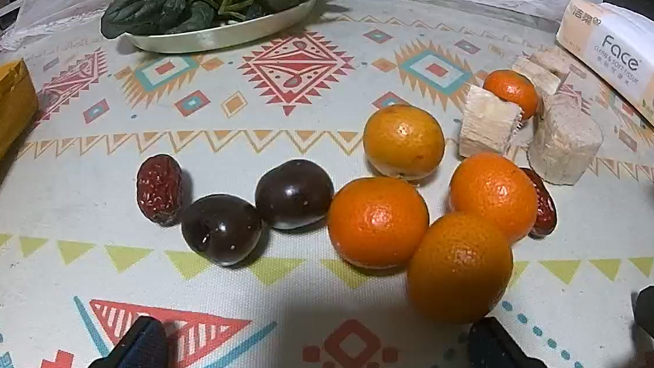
- If a scanner bar swept this photo starting at its right side, which would it pass over sooner, the orange located at <377, 218> or the dark round fruit located at <222, 227>?
- the orange
- If the camera pans right, does the wrinkled red date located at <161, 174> leave the frame earlier or later than whatever is at the centre right now?
- earlier
- If the orange located at <377, 218> and the wrinkled red date were packed in a box in reverse order from how the photo shows them, which side would the wrinkled red date be on, right or left?
- right
